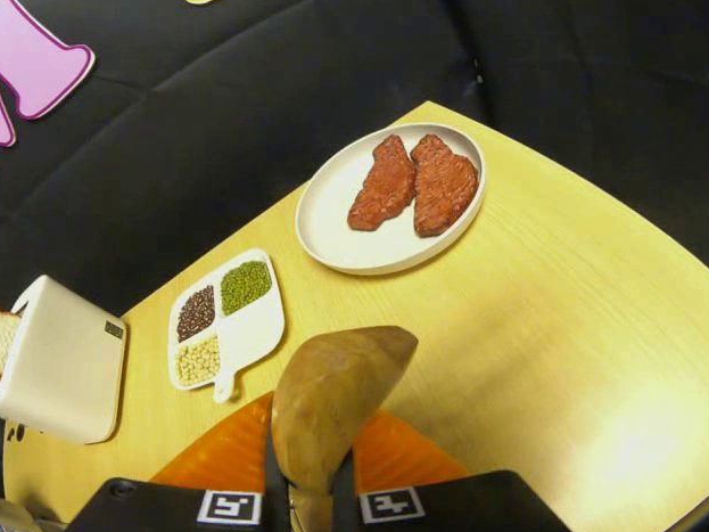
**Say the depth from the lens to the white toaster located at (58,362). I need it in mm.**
I'd estimate 307 millimetres.

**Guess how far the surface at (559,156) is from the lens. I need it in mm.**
682 millimetres from the camera.

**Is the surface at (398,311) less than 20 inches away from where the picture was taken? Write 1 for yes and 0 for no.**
1

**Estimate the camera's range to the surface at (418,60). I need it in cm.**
Close to 57.8 centimetres.

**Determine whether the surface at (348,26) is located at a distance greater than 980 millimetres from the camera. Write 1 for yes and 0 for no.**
0

